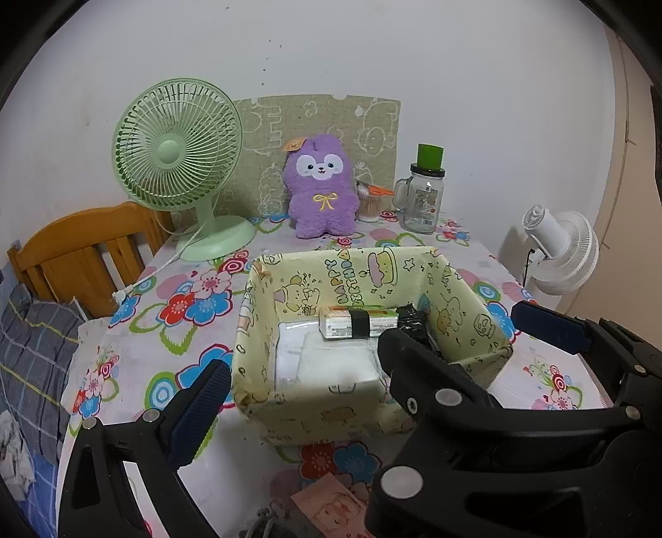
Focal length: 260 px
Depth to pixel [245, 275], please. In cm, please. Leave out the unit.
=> 38.5
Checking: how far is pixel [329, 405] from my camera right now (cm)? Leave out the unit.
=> 12.9
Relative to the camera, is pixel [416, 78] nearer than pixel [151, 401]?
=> No
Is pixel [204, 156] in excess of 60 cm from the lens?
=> No
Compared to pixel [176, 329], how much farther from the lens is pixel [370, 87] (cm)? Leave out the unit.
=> 13.2
